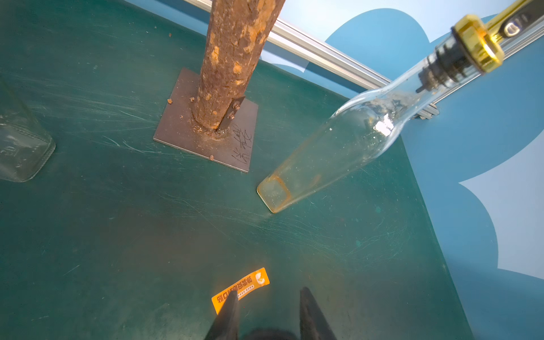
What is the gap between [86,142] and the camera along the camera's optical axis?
225 mm

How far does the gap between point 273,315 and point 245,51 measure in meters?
0.299

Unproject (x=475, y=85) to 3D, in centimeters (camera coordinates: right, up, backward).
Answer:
(54.5, 24.5, -50.1)

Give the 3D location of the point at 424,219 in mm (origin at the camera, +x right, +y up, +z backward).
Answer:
(425, -88, -518)

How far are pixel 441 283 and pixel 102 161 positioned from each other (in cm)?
70.8

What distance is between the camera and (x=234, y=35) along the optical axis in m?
0.173

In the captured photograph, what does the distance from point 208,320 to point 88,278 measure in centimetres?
13.1

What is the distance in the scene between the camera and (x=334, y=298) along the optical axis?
0.311 meters

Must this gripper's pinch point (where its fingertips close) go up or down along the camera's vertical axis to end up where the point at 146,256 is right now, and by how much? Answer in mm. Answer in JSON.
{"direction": "down", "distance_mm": 25}

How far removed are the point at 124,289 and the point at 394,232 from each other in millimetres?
505

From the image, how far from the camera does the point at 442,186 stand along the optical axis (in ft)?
1.785

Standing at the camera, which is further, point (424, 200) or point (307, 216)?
point (424, 200)

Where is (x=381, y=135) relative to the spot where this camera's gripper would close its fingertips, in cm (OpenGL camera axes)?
(9.2, 8.7, -5.9)

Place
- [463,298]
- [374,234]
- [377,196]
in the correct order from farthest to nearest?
[463,298]
[377,196]
[374,234]

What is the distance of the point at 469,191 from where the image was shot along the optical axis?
19.60 inches

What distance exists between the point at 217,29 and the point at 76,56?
220 mm

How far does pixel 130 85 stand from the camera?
10.63 inches

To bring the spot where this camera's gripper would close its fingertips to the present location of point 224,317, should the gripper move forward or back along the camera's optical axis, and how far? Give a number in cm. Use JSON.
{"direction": "back", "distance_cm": 2.1}

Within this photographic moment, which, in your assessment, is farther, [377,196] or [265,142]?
[377,196]

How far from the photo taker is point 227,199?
281 mm

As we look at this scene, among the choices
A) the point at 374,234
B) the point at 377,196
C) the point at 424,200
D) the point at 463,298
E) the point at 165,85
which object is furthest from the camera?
the point at 424,200

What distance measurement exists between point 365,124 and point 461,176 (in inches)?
22.38

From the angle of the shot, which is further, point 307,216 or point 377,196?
point 377,196

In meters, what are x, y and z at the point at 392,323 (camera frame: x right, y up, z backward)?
(0.229, -0.239, -0.349)

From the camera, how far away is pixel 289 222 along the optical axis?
0.316 m

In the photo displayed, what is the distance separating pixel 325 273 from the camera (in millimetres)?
318

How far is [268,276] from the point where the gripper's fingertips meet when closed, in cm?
19.1
